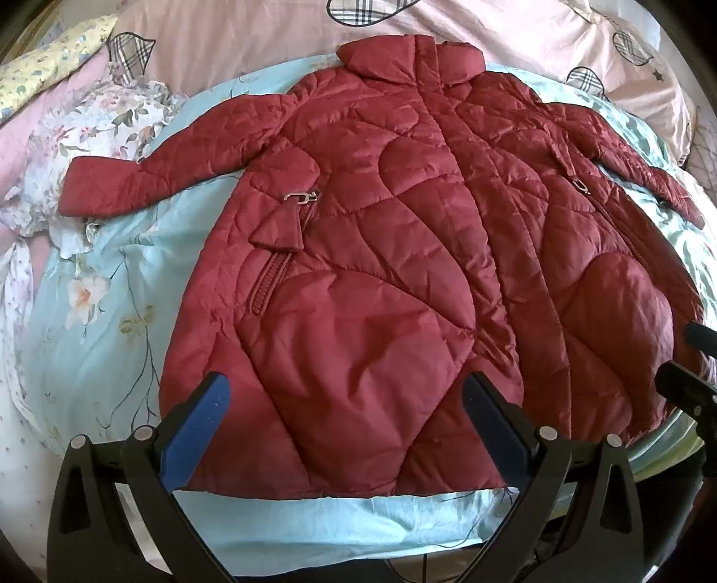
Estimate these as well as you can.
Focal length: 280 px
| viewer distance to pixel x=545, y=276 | 181 mm |
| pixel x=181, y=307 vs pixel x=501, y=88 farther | pixel x=501, y=88 |
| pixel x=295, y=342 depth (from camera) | 164 mm |
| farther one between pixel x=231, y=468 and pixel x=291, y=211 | pixel x=291, y=211 |
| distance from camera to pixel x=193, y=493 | 143 mm |
